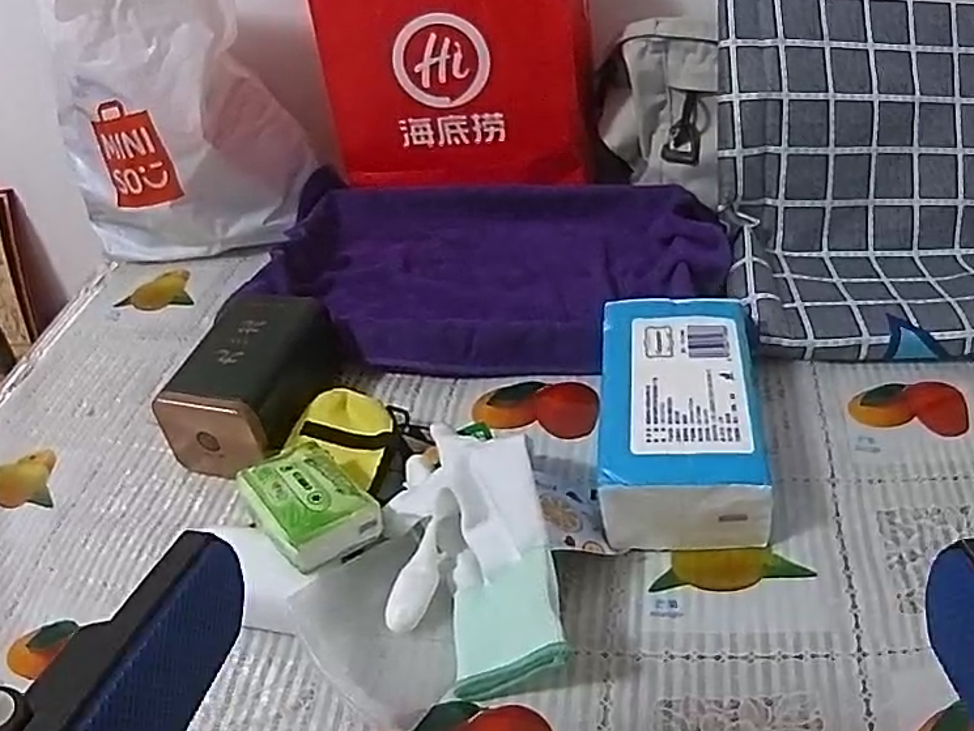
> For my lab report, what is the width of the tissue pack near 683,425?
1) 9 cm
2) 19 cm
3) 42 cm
1
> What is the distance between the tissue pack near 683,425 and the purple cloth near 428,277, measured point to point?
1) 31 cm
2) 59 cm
1
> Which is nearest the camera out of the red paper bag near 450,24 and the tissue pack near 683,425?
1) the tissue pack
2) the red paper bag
1
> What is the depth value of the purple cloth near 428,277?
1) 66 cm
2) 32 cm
1
